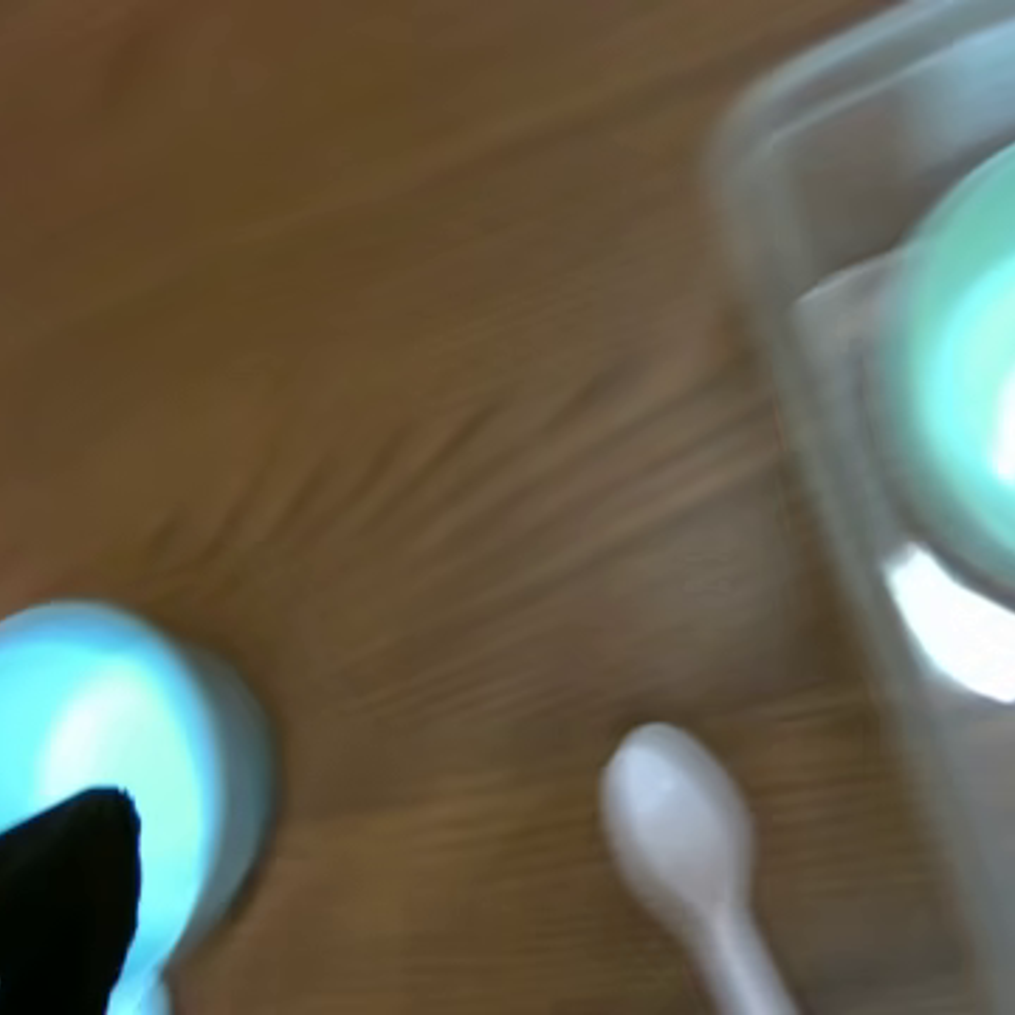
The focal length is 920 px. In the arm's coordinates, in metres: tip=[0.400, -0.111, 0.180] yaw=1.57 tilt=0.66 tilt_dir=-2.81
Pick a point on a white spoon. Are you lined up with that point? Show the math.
White spoon: pixel (678, 819)
Spot straight below the gripper: (747, 722)
Gap right in the picture ≈ -0.020 m
Gap up in the picture ≈ -0.028 m
Picture right, in the arm's axes = (cos(yaw), sin(yaw)) = (cos(1.57), sin(1.57)) = (0.001, 1.000)
Picture up, in the arm's axes = (-sin(yaw), cos(yaw)) = (-1.000, 0.001)
Move = gap right × picture right + gap up × picture up = -0.020 × (0.001, 1.000) + (-0.028) × (-1.000, 0.001) = (0.028, -0.020) m
New position = tip + move = (0.400, -0.111) + (0.028, -0.020) = (0.428, -0.131) m
Distance to move = √(0.028² + (-0.020)²) = 0.034 m
Lined up (within 0.02 m)? 0.034 ≥ 0.02, so no
